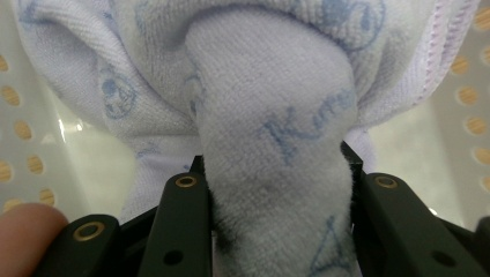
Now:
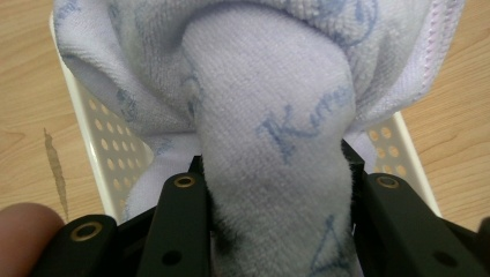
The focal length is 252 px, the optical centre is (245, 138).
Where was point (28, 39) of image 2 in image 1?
out of view
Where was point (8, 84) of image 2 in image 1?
out of view
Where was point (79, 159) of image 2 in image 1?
out of view
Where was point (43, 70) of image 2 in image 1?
out of view
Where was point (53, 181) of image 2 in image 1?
out of view
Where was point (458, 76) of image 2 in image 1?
out of view
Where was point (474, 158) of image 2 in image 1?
out of view
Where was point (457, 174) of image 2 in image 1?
out of view
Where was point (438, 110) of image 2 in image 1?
out of view
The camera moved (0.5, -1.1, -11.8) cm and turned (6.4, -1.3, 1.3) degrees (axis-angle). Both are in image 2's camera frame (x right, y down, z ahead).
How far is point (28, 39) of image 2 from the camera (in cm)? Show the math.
Match in image 1: out of view, so can't triangulate
Estimated depth ≈ 25.1 cm
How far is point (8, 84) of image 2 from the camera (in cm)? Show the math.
Match in image 1: out of view, so can't triangulate
Estimated depth ≈ 24.6 cm
